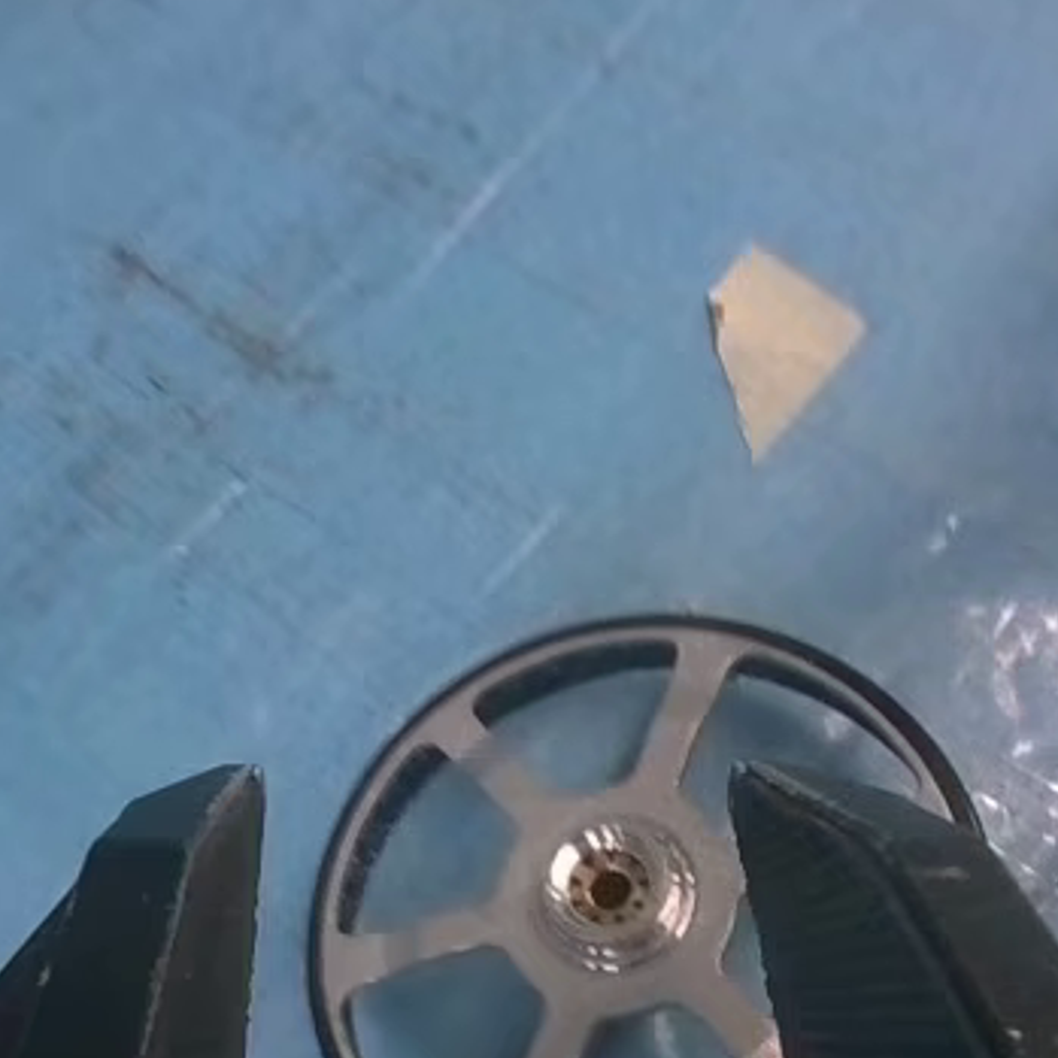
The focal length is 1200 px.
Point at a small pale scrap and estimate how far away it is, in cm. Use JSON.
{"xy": [783, 334], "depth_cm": 19.9}
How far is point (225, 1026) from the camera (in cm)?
8.6
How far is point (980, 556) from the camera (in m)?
0.180
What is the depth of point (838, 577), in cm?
18.5
